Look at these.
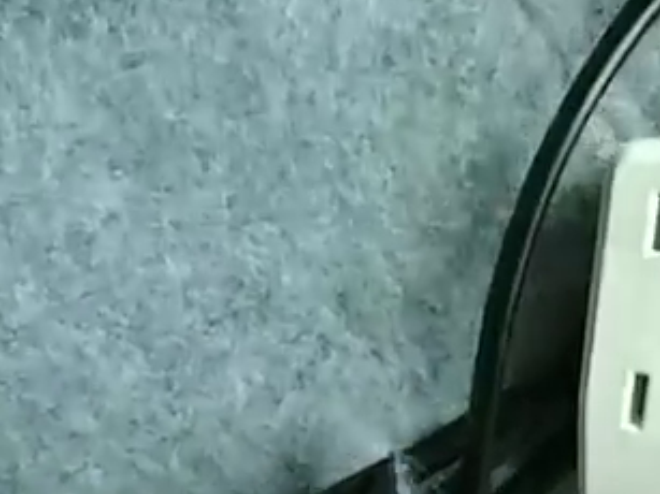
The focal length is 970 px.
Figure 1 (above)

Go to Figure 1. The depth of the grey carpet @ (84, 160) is 6 inches.
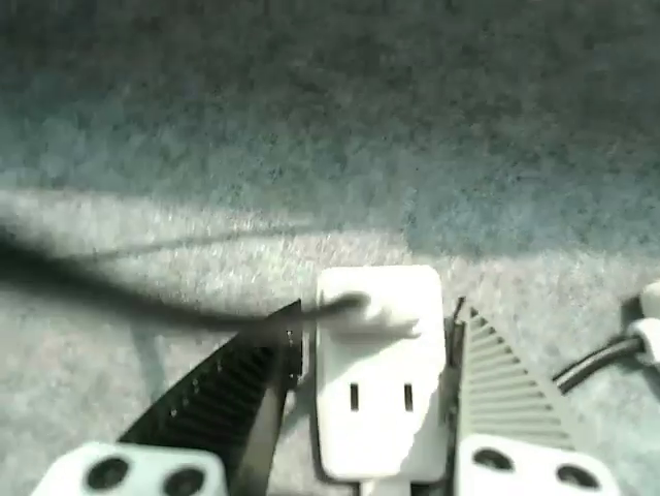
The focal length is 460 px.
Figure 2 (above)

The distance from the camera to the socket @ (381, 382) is 4 inches.
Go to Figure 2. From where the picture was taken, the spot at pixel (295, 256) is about 5 inches away.
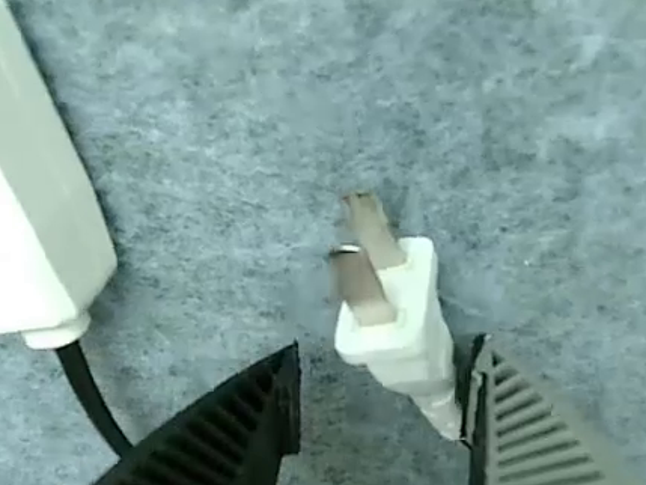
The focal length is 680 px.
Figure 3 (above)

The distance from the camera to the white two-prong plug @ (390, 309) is 4 inches.
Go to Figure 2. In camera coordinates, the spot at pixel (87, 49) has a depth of 6 inches.
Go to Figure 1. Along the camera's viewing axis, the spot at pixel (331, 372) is 5 inches out.
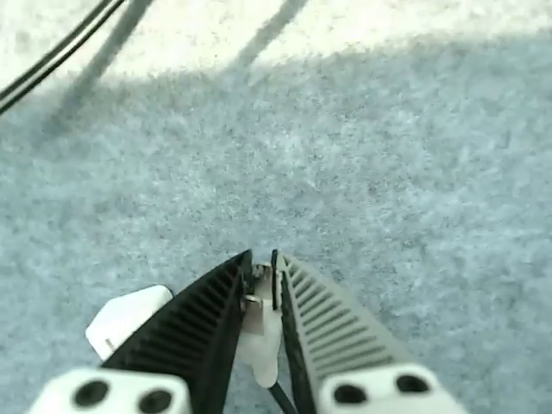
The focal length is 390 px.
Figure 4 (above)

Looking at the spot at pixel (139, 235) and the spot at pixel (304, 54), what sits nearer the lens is the spot at pixel (304, 54).
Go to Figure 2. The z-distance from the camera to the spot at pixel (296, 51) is 6 inches.
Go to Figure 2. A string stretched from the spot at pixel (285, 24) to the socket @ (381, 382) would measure 5 inches.
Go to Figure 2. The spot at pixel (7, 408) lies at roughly 5 inches from the camera.
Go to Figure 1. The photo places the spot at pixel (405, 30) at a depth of 5 inches.
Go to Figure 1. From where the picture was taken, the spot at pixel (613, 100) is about 5 inches away.
